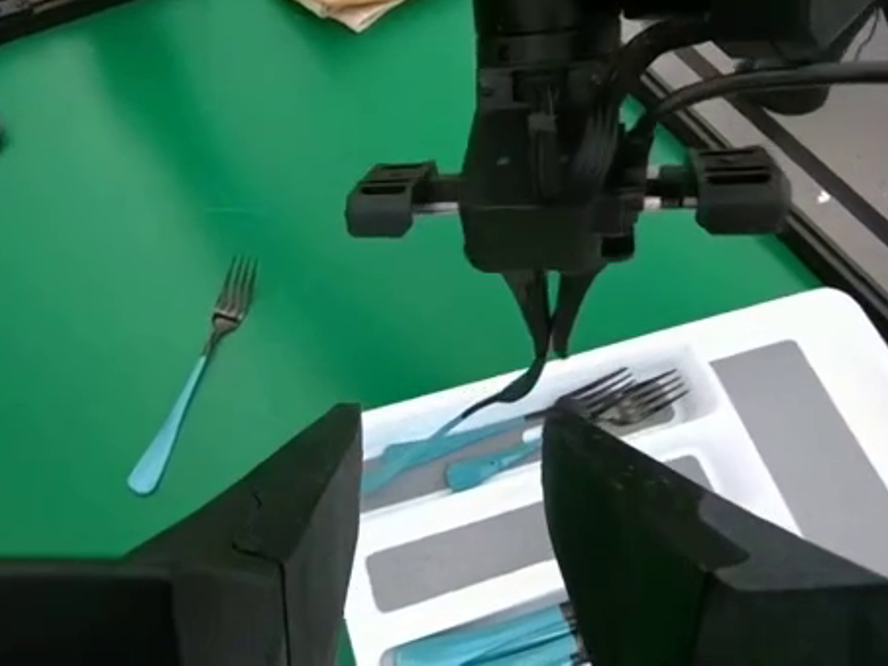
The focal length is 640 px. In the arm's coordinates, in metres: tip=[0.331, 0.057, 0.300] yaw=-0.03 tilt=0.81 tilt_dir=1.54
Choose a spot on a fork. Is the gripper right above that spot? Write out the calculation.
Fork: at (519, 395)
Going straight down, the gripper lands at: (406, 567)
Offset right in the image: about 0.071 m
Offset up in the image: about 0.099 m
Image right, in the arm's axes = (cos(yaw), sin(yaw)) = (cos(-0.03), sin(-0.03)) = (1.000, -0.030)
Image up, in the arm's axes = (-sin(yaw), cos(yaw)) = (0.030, 1.000)
Move = offset right * image right + offset up * image up = 0.071 * (1.000, -0.030) + 0.099 * (0.030, 1.000) = (0.074, 0.097) m
New position = tip + move = (0.331, 0.057) + (0.074, 0.097) = (0.405, 0.154) m
Length of the move = sqrt(0.074^2 + 0.097^2) = 0.122 m
Lined up (within 0.02 m)? 0.122 >= 0.02, so no
